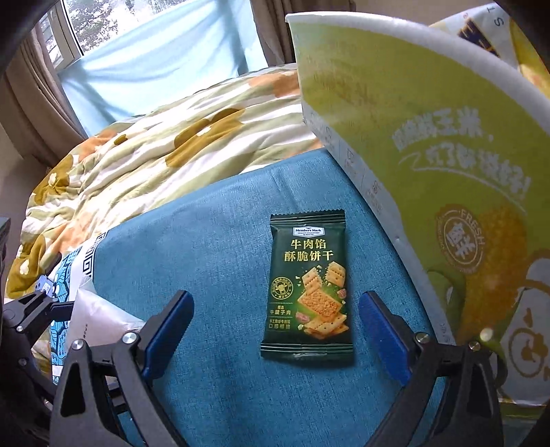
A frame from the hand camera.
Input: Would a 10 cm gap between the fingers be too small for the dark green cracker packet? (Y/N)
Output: N
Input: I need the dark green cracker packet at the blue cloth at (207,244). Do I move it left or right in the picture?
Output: left
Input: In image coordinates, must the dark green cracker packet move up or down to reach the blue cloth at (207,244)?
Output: up
